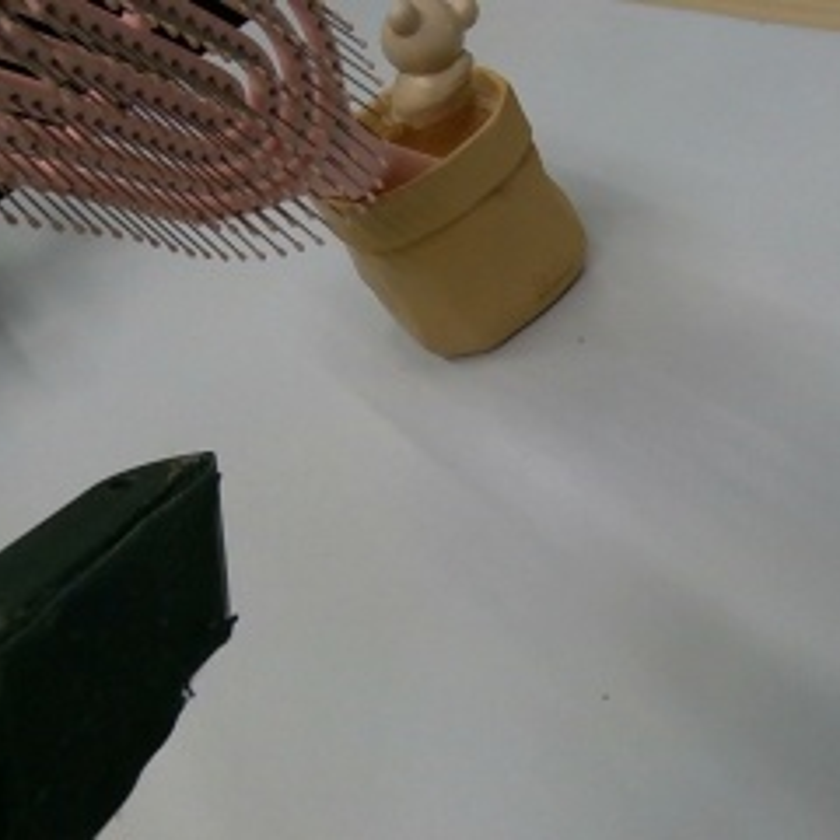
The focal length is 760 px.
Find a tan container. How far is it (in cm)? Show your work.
Pixel: (463, 243)
Edges: (389, 307), (541, 162)
Size in the image = √((541 - 389)² + (307 - 162)²) = 210 px
Actual size ≈ 7.2 cm
Depth = focal length · actual size / size in the image = 760 · 7.2 / 210 = 26.1 cm
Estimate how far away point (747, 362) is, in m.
0.248
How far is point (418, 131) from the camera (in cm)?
27.8
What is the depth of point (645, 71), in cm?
36.9
